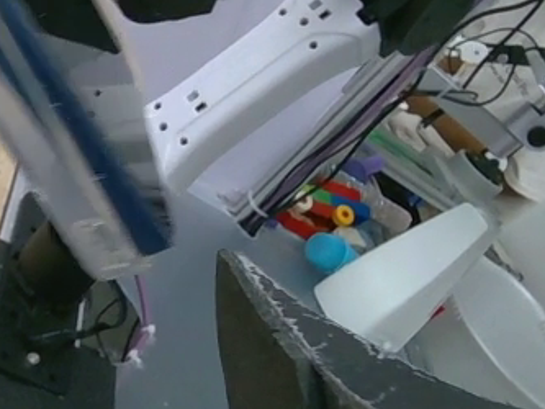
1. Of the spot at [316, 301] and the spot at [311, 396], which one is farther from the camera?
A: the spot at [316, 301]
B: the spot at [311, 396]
A
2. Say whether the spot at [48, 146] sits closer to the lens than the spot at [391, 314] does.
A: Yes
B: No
A
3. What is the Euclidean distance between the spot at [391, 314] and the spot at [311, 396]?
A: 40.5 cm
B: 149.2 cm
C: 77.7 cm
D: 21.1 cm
C
